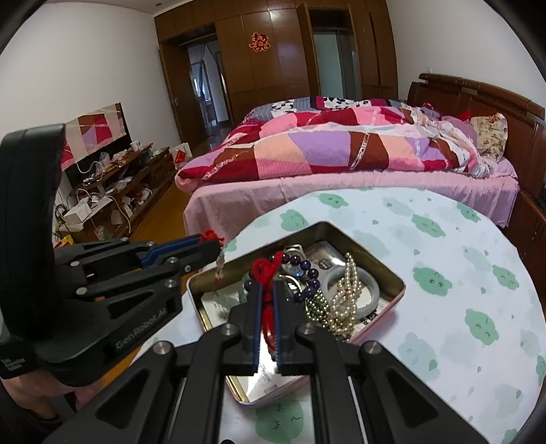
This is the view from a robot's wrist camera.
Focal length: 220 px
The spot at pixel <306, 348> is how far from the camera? 69 mm
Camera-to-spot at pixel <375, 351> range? 61 mm
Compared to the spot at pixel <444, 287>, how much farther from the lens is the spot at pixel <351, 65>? 2297 mm
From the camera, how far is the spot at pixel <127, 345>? 64 mm
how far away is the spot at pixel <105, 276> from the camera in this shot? 113 mm
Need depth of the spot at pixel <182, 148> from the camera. 2792 mm
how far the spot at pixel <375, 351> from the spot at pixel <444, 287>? 253 mm
